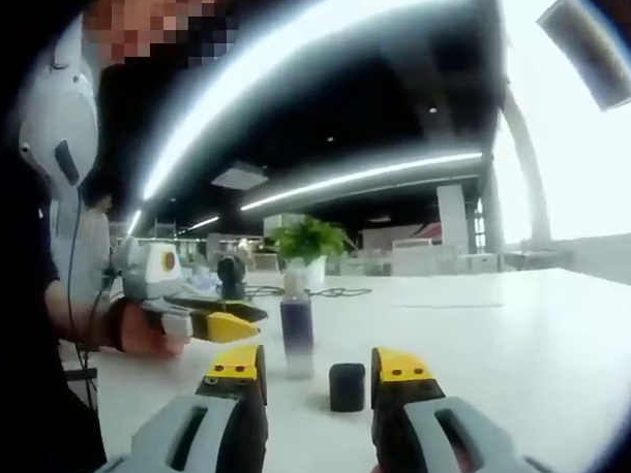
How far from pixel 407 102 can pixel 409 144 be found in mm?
1033

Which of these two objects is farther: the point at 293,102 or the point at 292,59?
the point at 293,102

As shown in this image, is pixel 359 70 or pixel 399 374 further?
pixel 359 70

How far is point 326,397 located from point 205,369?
0.147 m

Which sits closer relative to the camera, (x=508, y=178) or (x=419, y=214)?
(x=508, y=178)

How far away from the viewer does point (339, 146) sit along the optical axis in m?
3.339

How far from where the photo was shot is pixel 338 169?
4.124 metres

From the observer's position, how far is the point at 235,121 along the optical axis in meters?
2.559

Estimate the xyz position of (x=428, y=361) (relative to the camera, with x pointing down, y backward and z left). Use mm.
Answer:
(145, -199, -130)

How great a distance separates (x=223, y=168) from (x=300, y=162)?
1.457 m

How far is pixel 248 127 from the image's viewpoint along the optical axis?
9.010 feet

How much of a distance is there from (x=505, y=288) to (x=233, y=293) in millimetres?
847

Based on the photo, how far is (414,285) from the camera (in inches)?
31.59

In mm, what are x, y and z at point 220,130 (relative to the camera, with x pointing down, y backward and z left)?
(-1534, -2695, 1377)

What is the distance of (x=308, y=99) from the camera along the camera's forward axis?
2303 mm

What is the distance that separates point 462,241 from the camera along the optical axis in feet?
13.550

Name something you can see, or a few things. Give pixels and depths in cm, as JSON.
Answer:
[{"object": "bottle", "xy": [296, 330], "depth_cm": 19.9}, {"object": "cap", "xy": [347, 387], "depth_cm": 14.2}]

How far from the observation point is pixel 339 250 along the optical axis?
0.977m
